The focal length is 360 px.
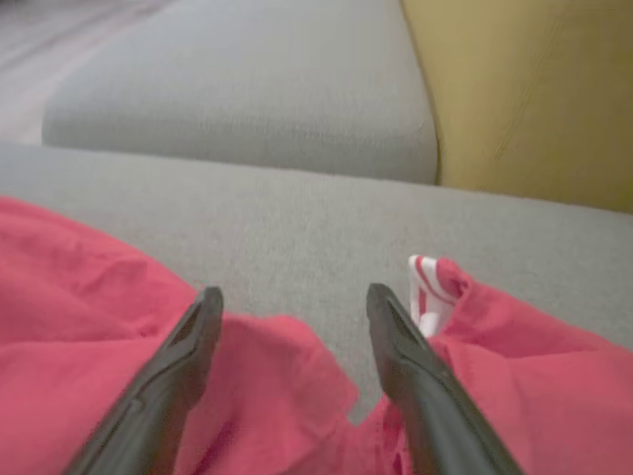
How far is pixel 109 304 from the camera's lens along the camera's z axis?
15.7cm

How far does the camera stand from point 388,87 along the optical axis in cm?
51.9

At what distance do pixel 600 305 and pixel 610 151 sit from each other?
22.3cm

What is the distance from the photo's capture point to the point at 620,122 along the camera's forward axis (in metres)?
0.352

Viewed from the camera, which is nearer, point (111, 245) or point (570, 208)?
point (111, 245)

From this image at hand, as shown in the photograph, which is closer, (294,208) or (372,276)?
(372,276)

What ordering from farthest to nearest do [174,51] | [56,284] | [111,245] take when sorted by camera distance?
[174,51]
[111,245]
[56,284]

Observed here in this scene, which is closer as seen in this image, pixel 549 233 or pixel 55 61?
pixel 549 233

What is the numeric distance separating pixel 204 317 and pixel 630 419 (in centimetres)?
13.8

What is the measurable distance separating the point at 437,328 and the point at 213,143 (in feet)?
1.230

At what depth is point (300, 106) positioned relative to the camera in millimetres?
463

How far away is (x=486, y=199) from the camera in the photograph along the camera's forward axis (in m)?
0.321

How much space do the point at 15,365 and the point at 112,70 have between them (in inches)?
19.57

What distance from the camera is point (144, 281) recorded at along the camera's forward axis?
0.165 m

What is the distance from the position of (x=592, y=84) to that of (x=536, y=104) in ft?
0.144

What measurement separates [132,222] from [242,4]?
25.39 inches

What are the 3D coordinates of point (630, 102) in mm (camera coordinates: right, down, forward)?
(277, -119, 340)

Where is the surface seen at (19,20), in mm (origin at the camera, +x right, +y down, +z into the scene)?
(-1566, -1151, 1832)

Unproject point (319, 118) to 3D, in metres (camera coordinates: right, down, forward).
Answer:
(0.003, -0.145, 0.458)

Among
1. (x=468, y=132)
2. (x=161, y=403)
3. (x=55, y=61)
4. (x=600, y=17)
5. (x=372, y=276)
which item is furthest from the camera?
(x=55, y=61)

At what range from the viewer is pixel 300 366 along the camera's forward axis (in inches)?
4.72

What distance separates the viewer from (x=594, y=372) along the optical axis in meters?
0.134

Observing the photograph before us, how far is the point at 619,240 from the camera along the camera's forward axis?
29.0 cm
